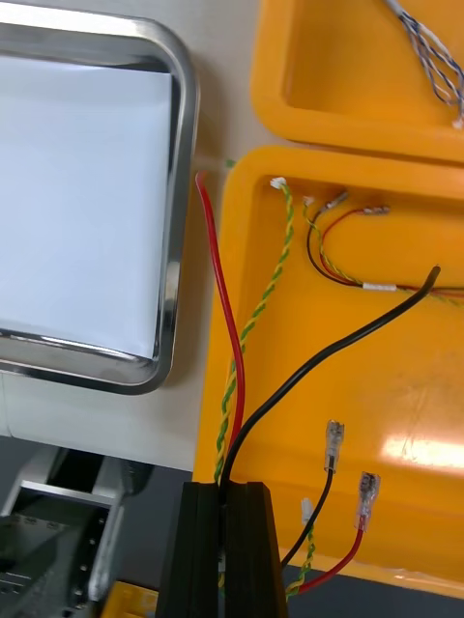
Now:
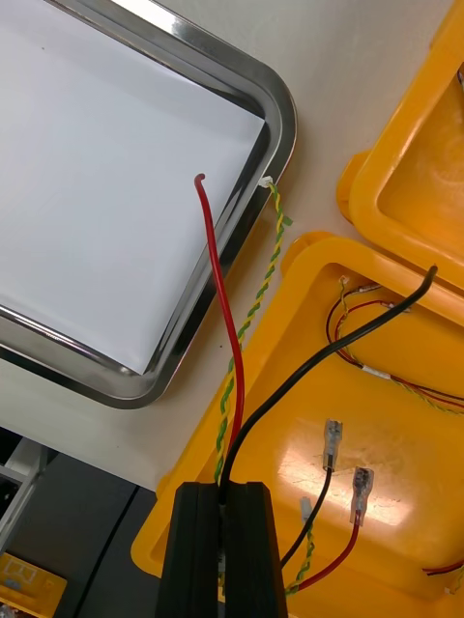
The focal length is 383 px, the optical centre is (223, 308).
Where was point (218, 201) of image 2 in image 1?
[160, 168]
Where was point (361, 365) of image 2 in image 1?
[360, 284]
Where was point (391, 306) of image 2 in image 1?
[367, 212]
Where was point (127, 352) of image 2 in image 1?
[132, 341]
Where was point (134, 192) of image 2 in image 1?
[86, 188]
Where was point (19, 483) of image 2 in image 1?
[109, 506]
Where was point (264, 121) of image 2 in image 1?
[170, 74]
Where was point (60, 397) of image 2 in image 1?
[92, 402]
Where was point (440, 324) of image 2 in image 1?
[430, 214]
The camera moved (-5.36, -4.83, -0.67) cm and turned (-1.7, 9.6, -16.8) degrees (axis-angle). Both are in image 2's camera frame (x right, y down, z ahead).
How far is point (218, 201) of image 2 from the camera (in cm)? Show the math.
Match in image 1: (160, 168)
Lens distortion: small
Without the rotation = (160, 168) rotated by (1.7, -9.6, 16.8) degrees = (139, 128)
Disparity in x = 139 - 218 = -79 px
Pixels from centre = 139 - 223 = -84 px
Depth = (focal length * move right - pixels from centre * move ahead) / disparity = (383 * (-5.36) - (-84) * (-0.67)) / (-79) = (-2052.88 - 56.28) / (-79) = -2109.16 / (-79) = 26.7 cm
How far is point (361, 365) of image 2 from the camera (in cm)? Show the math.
Match in image 1: (360, 284)
Lens distortion: small
Without the rotation = (360, 284) rotated by (1.7, -9.6, 16.8) degrees = (295, 304)
Disparity in x = 295 - 361 = -66 px
Pixels from centre = 295 - 223 = 72 px
Depth = (focal length * move right - pixels from centre * move ahead) / disparity = (383 * (-5.36) - 72 * (-0.67)) / (-66) = (-2052.88 - (-48.24)) / (-66) = -2004.64 / (-66) = 30.4 cm
